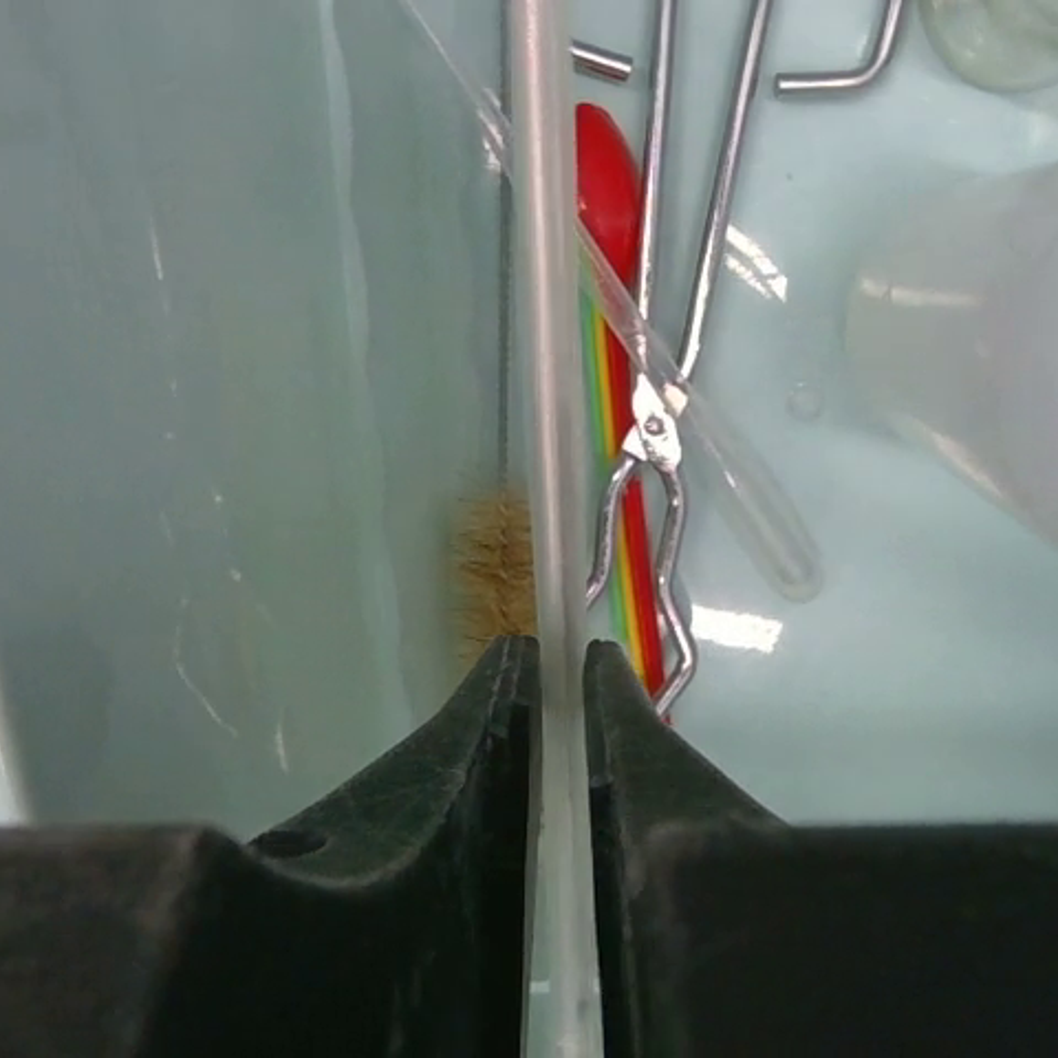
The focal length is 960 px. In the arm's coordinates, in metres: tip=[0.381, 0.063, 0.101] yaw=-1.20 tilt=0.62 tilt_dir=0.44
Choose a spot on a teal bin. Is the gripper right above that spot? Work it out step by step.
Teal bin: at (133, 208)
Where the gripper would land: (591, 533)
Offset right in the image ~ -0.046 m
Offset up in the image ~ 0.065 m
Image right, in the arm's axes = (cos(yaw), sin(yaw)) = (cos(-1.20), sin(-1.20)) = (0.362, -0.932)
Image up, in the arm's axes = (-sin(yaw), cos(yaw)) = (0.932, 0.362)
Move = offset right * image right + offset up * image up = -0.046 * (0.362, -0.932) + 0.065 * (0.932, 0.362) = (0.044, 0.066) m
New position = tip + move = (0.381, 0.063) + (0.044, 0.066) = (0.425, 0.129) m
Length of the move = sqrt(0.044**2 + 0.066**2) = 0.079 m
Lined up (within 0.02 m)? 0.079 >= 0.02, so no
